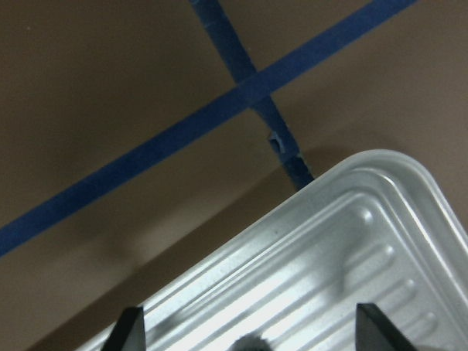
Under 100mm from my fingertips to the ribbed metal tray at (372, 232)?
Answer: Yes.
